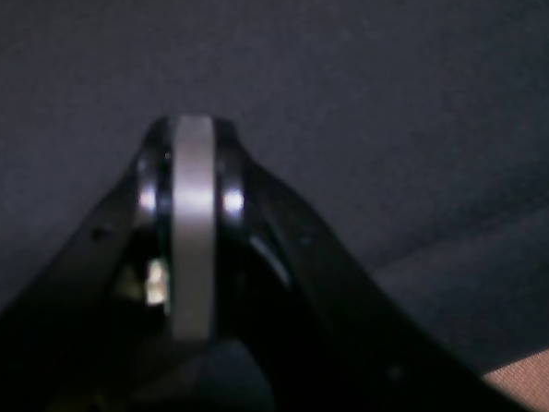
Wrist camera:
**Question:** how much behind pixel (x=186, y=215) is pixel (x=98, y=151)
I need it in cm. Digits only.
**Answer:** 11.4

**Question:** What's the distance between pixel (x=98, y=151) and pixel (x=15, y=24), in cm? Digits only.
**Answer:** 6.3

**Question:** Quick one: depth of pixel (x=255, y=47), in cm? Digits only.
**Answer:** 20.8

**Question:** depth from camera for pixel (x=364, y=219)
I need it in cm. Digits only.
**Answer:** 22.0

**Question:** For this image, determine the depth of pixel (x=133, y=126). I need it in cm. Digits only.
**Answer:** 20.6

**Question:** What is the distance between pixel (x=133, y=126) and pixel (x=364, y=219), measured point to point, in cm? Digits only.
**Answer:** 10.5

**Question:** Estimate the camera's range to pixel (x=285, y=23). I need it in cm. Digits only.
**Answer:** 20.8

